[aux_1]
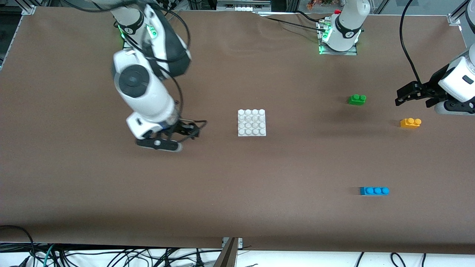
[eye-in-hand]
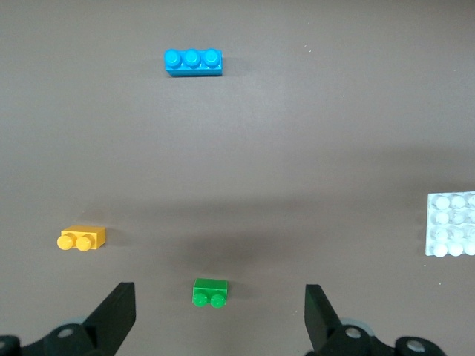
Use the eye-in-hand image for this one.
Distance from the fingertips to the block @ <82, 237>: 16.6 inches.
